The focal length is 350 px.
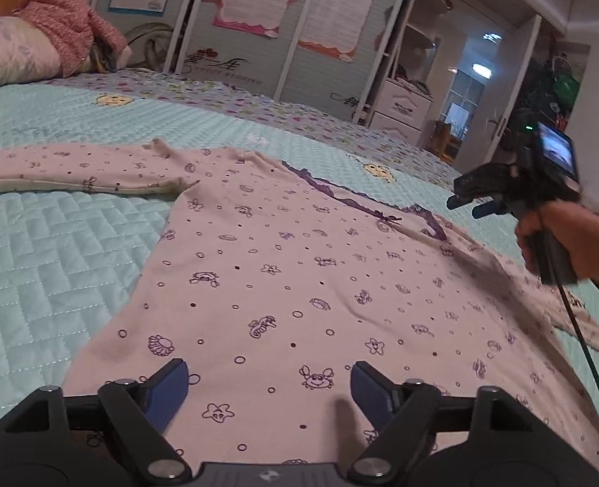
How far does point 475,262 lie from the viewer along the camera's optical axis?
39.5 centimetres

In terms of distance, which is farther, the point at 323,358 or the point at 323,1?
the point at 323,1

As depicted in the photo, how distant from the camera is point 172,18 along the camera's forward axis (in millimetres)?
1806

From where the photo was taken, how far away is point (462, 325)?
9.56 inches

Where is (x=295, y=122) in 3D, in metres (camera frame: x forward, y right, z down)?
(0.916, -0.006, -0.329)

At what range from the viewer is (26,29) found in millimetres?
639

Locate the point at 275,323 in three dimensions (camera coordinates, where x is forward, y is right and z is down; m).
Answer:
(0.181, -0.013, 0.042)

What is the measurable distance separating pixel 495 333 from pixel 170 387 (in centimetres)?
25.8

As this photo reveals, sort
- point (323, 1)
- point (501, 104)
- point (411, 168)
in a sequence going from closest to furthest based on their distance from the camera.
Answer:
1. point (411, 168)
2. point (323, 1)
3. point (501, 104)

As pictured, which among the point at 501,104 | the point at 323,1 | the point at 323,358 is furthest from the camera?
the point at 501,104

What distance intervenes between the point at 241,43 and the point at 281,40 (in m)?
0.247

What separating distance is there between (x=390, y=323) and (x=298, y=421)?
106 millimetres

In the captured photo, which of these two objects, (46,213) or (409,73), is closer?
(46,213)

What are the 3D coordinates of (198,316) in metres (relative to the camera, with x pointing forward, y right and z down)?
(0.167, -0.050, 0.036)

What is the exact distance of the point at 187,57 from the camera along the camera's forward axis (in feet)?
6.402

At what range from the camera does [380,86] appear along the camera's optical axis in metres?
2.114

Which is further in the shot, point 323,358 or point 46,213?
point 46,213

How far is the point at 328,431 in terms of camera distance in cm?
13.0

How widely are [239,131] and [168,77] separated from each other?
2.785 ft

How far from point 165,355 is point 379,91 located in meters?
2.329

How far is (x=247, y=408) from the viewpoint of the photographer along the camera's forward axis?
128 mm

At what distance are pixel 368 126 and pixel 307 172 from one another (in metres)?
1.955

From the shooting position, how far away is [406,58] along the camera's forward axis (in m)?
2.308
